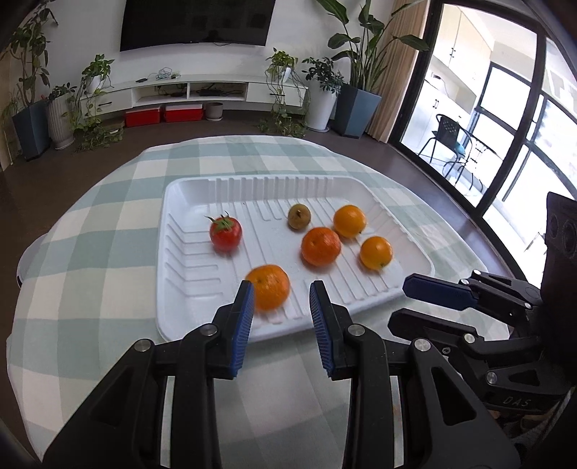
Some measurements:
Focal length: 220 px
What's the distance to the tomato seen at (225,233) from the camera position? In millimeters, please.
about 199 mm
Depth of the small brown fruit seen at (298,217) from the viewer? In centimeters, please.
about 24.8 cm
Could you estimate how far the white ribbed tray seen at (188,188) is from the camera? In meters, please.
about 0.249 m
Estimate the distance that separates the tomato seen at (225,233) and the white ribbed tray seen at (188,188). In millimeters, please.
about 97 mm
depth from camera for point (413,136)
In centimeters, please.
about 238.5 cm
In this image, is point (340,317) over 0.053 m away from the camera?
yes
